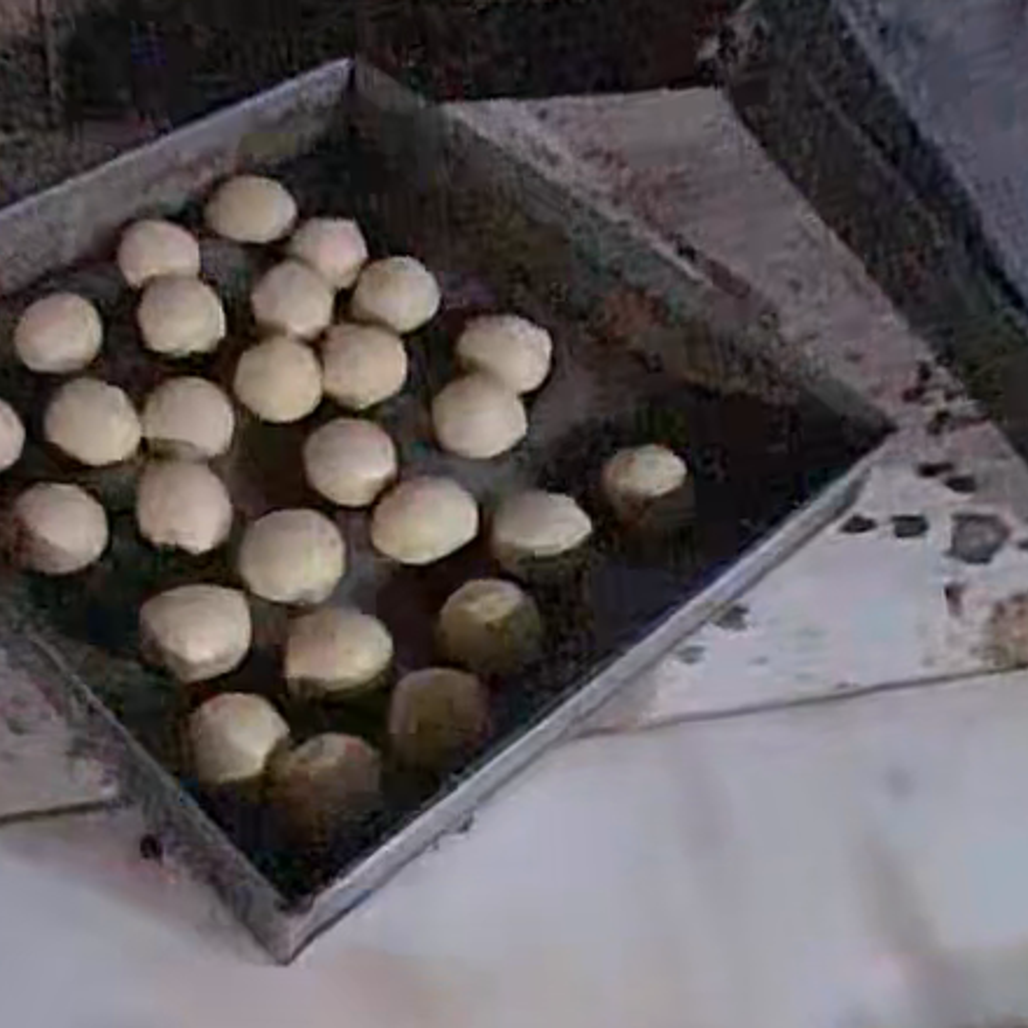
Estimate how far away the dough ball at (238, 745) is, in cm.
61.7
